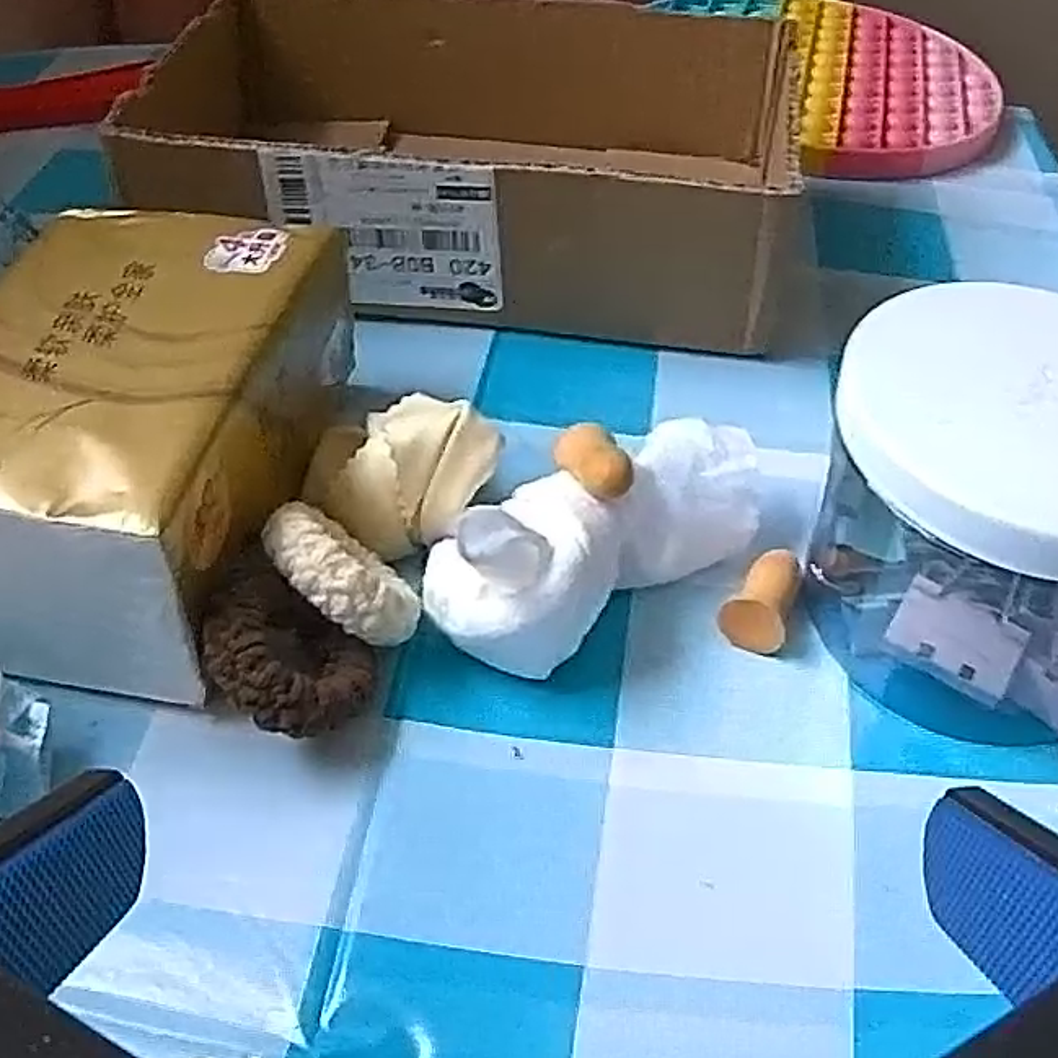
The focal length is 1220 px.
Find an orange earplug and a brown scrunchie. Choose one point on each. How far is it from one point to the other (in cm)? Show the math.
Orange earplug: pixel (757, 615), depth ≈ 29.6 cm
Brown scrunchie: pixel (276, 659), depth ≈ 26.1 cm
Offset across the image ≈ 11.1 cm
Depth offset = 29.6 − 26.1 = 3.5 cm
Distance = √(offset across the image² + depth offset²) = √(11.1² + 3.5²) = 11.6 cm
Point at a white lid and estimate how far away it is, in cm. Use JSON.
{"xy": [1019, 424], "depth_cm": 25.9}
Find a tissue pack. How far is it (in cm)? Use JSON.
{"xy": [132, 395], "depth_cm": 27.6}
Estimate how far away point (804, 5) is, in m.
0.616
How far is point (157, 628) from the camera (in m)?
0.263
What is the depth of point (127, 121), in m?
0.378
